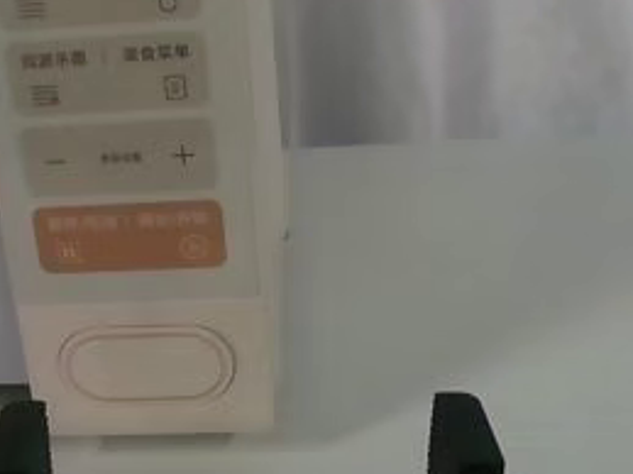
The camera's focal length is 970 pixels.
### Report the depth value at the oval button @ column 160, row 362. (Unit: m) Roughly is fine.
0.31 m

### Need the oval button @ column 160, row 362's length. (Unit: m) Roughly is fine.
0.06 m

